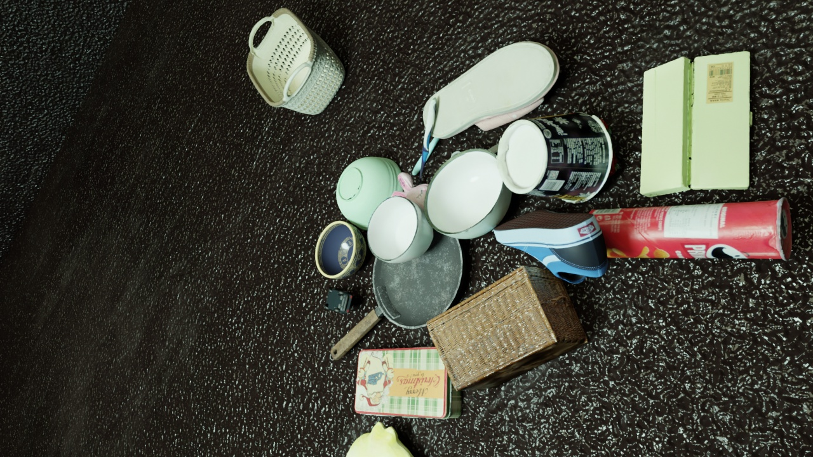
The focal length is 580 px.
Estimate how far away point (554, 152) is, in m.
0.782
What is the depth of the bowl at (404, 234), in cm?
100.7
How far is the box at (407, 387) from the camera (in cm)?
99.2
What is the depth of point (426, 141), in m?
1.048
